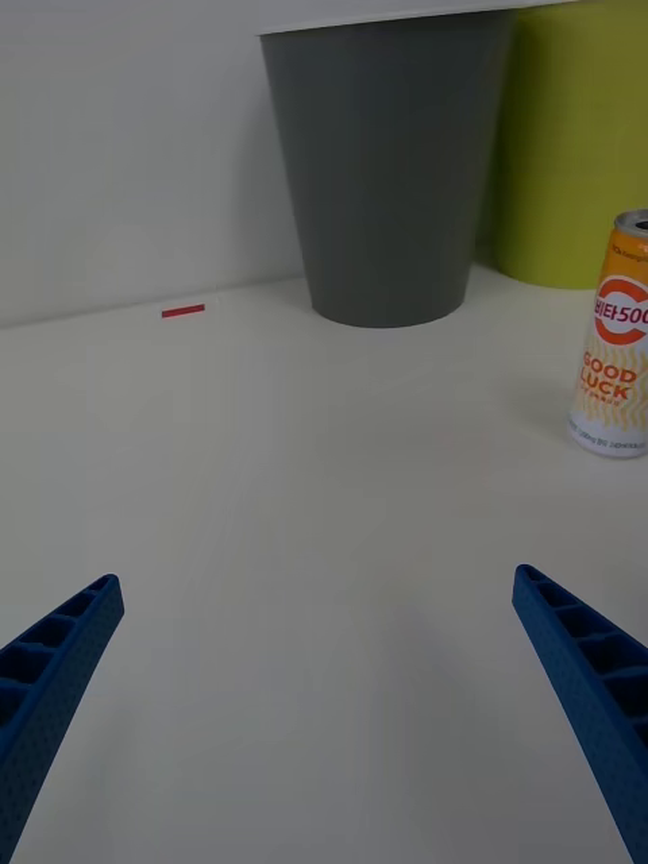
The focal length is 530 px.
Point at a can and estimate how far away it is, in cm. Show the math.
Pixel: (610, 400)
Edges: (608, 249), (608, 455)
Size in the image = 455 - 249 = 206 px
Actual size ~ 11.9 cm
Distance from the camera = focal length * actual size / size in the image = 530 * 11.9 / 206 = 30.6 cm
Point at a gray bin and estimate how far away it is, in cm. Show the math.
Pixel: (385, 154)
Edges: (387, 22), (418, 323)
Size in the image = sqrt((418 - 387)**2 + (323 - 22)**2) = 303 px
Actual size ~ 22.6 cm
Distance from the camera = focal length * actual size / size in the image = 530 * 22.6 / 303 = 39.5 cm
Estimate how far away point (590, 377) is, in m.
0.305
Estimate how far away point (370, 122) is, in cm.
38.0
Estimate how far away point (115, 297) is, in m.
0.582
